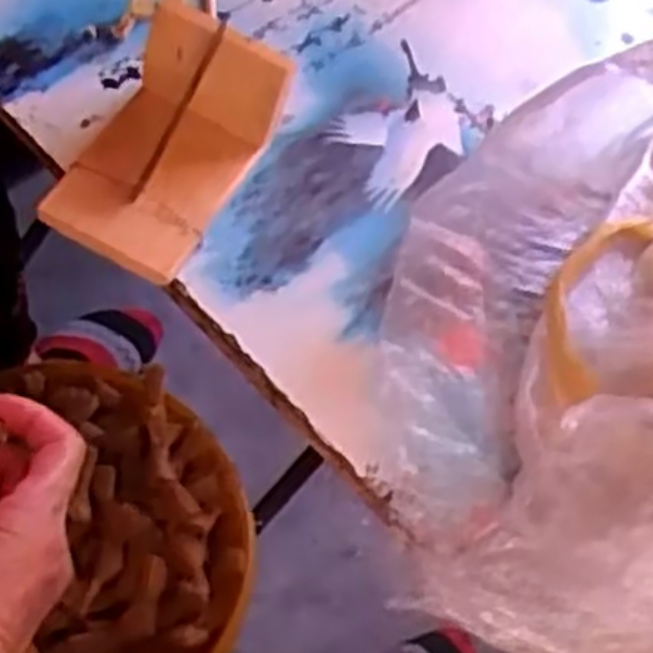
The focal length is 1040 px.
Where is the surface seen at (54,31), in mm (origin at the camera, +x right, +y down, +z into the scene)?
(-149, -162, 551)

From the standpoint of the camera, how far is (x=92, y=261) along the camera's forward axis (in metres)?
1.047

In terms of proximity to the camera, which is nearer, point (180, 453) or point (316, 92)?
point (316, 92)

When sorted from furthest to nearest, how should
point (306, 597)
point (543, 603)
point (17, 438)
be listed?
point (306, 597) → point (17, 438) → point (543, 603)

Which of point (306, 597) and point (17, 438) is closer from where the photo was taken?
point (17, 438)

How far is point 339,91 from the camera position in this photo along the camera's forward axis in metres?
0.582

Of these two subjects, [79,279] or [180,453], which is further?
[79,279]

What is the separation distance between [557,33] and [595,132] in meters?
0.093

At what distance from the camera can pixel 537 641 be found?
1.358 feet

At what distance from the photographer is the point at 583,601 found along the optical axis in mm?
401

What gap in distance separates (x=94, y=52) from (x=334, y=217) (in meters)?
0.161

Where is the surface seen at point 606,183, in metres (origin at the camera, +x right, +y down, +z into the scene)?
(0.157, -0.082, 0.602)

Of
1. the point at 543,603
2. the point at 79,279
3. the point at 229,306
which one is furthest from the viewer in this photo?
the point at 79,279

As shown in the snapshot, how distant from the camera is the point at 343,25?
605 mm

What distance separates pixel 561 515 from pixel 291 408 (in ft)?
0.431

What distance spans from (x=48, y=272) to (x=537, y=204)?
0.634 m

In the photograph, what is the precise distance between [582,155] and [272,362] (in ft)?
0.723

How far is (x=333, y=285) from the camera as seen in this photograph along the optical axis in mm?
518

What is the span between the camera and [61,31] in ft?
1.812

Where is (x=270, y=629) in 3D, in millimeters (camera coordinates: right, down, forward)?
(-49, 259, 907)

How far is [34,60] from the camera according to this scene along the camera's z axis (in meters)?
0.539

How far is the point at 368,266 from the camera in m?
0.526

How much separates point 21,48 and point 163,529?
1.036ft
